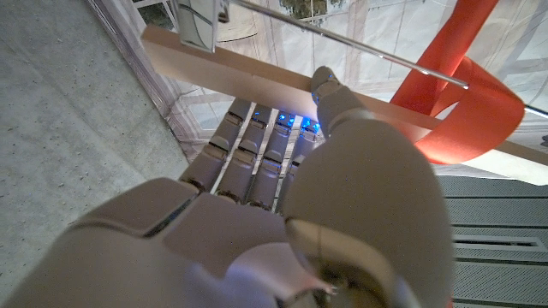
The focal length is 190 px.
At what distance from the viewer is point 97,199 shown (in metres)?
0.534

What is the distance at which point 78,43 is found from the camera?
499mm

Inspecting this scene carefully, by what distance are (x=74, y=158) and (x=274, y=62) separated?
567mm

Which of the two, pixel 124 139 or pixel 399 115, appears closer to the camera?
pixel 399 115

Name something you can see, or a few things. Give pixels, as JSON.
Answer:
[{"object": "wooden hanger", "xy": [258, 75]}]

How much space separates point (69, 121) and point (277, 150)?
631 millimetres

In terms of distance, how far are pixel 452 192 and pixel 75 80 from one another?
6.609 ft

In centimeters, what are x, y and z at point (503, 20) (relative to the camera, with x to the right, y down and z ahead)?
(47.0, -26.9, 39.7)

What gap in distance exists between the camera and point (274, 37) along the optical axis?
0.480 m

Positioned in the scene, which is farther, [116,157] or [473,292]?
[473,292]

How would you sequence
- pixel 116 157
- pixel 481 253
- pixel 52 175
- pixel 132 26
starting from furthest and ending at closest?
1. pixel 481 253
2. pixel 116 157
3. pixel 132 26
4. pixel 52 175

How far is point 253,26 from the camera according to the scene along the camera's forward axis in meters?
0.468

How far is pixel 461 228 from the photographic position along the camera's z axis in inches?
48.80

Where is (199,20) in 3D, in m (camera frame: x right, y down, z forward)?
(-0.043, -0.071, 0.104)

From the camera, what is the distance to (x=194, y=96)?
2.076ft

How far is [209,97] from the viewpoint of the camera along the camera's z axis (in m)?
0.631

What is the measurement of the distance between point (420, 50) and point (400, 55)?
43 millimetres

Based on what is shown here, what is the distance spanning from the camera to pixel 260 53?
51.0 cm
